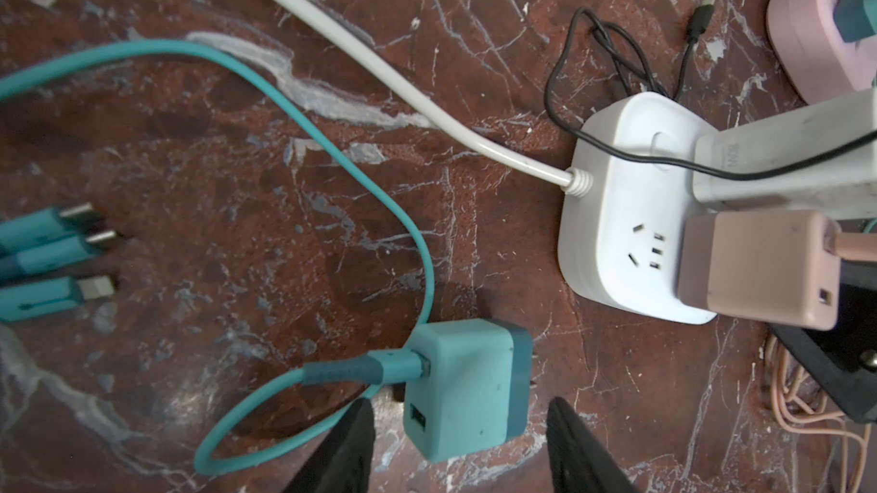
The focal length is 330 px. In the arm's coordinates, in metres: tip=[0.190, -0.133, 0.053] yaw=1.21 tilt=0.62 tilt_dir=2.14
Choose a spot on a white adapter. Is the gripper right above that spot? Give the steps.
White adapter: at (839, 192)
Where the gripper would land: (437, 395)
Gap right in the picture: about 0.139 m
Gap up in the picture: about 0.064 m
Picture right, in the arm's axes = (cos(yaw), sin(yaw)) = (cos(1.21), sin(1.21)) = (0.353, 0.936)
Picture up, in the arm's axes = (-sin(yaw), cos(yaw)) = (-0.936, 0.353)
Move = gap right * picture right + gap up * picture up = 0.139 * (0.353, 0.936) + 0.064 * (-0.936, 0.353) = (-0.011, 0.153) m
Goal = tip + move = (0.190, -0.133) + (-0.011, 0.153) = (0.179, 0.020) m
Length of the move = sqrt((-0.011)^2 + 0.153^2) = 0.153 m
Lined up (within 0.02 m)? 0.153 >= 0.02, so no
